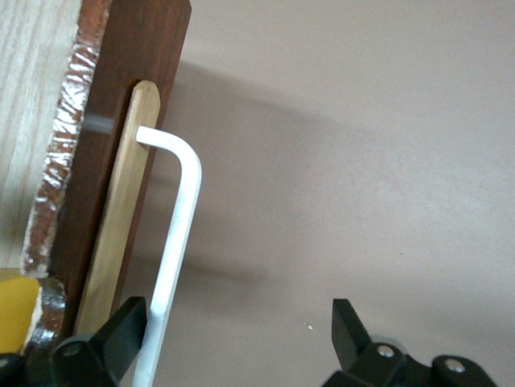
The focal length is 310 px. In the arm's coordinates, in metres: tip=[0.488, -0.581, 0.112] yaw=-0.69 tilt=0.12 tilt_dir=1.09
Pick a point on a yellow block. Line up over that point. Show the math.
Yellow block: at (18, 290)
Going straight down, the gripper lands at: (252, 269)
Offset right in the picture ≈ -0.101 m
Offset up in the picture ≈ 0.020 m (as if seen from straight overhead; perspective puts the point's pixel below the landing spot)
Picture right, in the arm's axes = (cos(yaw), sin(yaw)) = (cos(-0.69), sin(-0.69)) = (0.771, -0.637)
Picture up, in the arm's axes = (-sin(yaw), cos(yaw)) = (0.637, 0.771)
Move = offset right × picture right + offset up × picture up = -0.101 × (0.771, -0.637) + 0.020 × (0.637, 0.771) = (-0.065, 0.080) m
New position = tip + move = (0.488, -0.581) + (-0.065, 0.080) = (0.423, -0.501) m
Length of the move = √((-0.065)² + 0.080²) = 0.103 m
Lined up before the move (within 0.02 m)? 0.103 ≥ 0.02, so no
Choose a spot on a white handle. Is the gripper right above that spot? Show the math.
White handle: at (163, 140)
Going straight down, the gripper lands at: (252, 269)
Offset right in the picture ≈ -0.029 m
Offset up in the picture ≈ 0.087 m
Picture right, in the arm's axes = (cos(yaw), sin(yaw)) = (cos(-0.69), sin(-0.69)) = (0.771, -0.637)
Picture up, in the arm's axes = (-sin(yaw), cos(yaw)) = (0.637, 0.771)
Move = offset right × picture right + offset up × picture up = -0.029 × (0.771, -0.637) + 0.087 × (0.637, 0.771) = (0.033, 0.086) m
New position = tip + move = (0.488, -0.581) + (0.033, 0.086) = (0.521, -0.495) m
Length of the move = √(0.033² + 0.086²) = 0.092 m
Lined up (within 0.02 m)? 0.092 ≥ 0.02, so no
